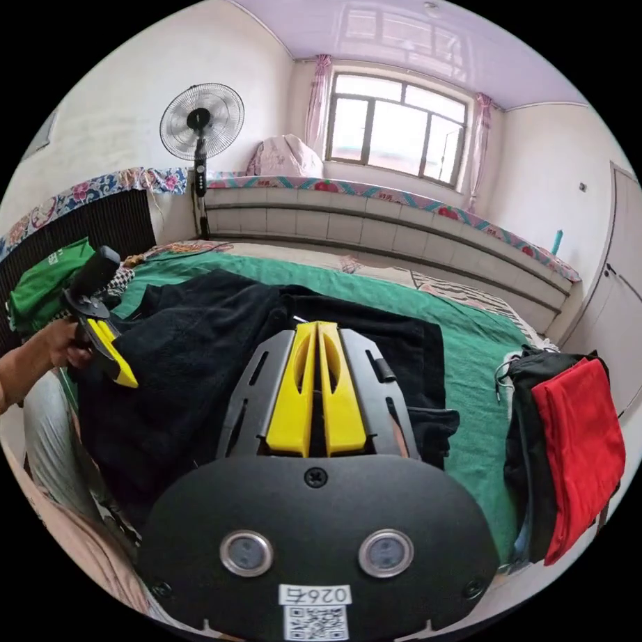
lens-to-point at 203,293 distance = 608 mm
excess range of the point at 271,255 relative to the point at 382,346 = 546 mm
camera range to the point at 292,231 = 1647 mm
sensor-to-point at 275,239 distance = 1688 mm
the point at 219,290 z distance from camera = 622 mm
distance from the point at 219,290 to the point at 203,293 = 59 mm
